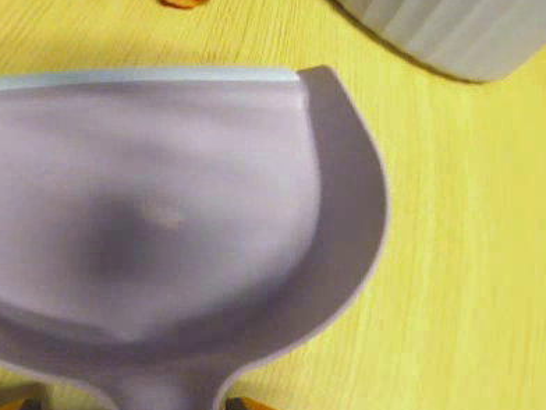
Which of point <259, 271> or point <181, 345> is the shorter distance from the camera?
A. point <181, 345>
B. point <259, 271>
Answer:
A
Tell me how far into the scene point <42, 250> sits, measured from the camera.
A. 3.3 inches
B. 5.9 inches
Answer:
B
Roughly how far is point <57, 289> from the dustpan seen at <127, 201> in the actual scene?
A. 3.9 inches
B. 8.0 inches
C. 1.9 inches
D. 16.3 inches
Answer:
C
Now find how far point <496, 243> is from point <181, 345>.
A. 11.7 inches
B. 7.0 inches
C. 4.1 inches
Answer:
B
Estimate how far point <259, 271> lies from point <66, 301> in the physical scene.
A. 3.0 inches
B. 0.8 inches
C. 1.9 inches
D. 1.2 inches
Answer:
A
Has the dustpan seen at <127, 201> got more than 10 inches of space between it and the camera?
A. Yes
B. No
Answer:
B
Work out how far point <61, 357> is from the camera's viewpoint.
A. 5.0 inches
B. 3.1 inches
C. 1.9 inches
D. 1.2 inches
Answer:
A
